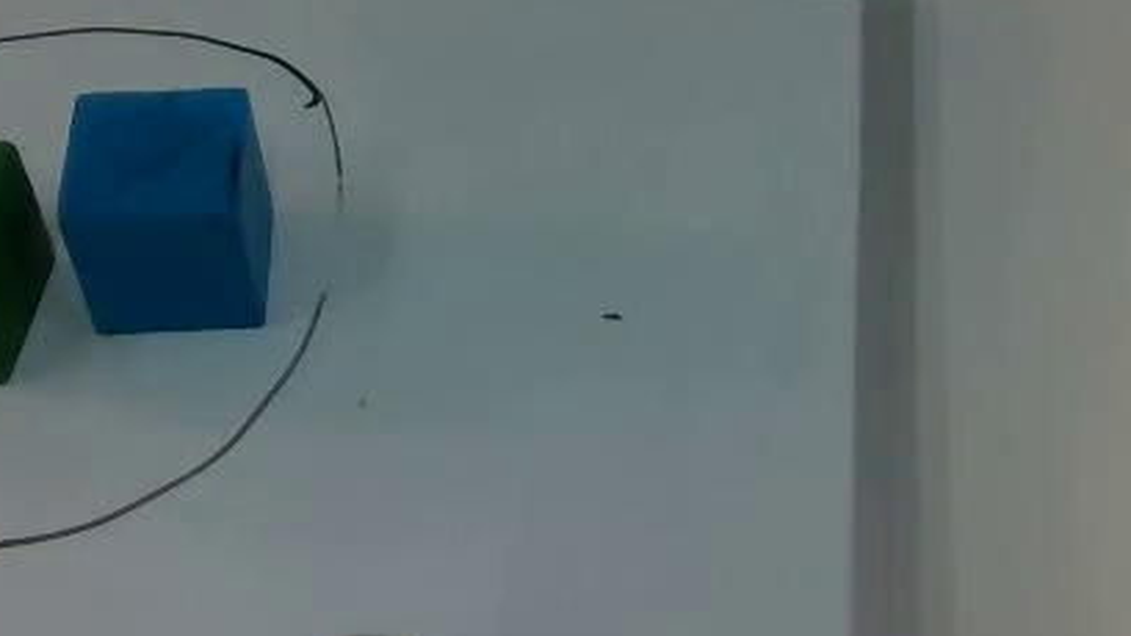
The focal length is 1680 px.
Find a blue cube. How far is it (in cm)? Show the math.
Position in the image: (167, 208)
Edges: (160, 93), (170, 331)
Size in the image = sqrt((170 - 160)^2 + (331 - 93)^2) = 238 px
True size ≈ 6.7 cm
Depth = focal length * true size / size in the image = 1680 * 6.7 / 238 = 47.3 cm
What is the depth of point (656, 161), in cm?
52.0
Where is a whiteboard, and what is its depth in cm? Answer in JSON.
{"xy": [559, 452], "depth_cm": 45.0}
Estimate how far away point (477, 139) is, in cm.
53.1
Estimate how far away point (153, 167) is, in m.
0.451
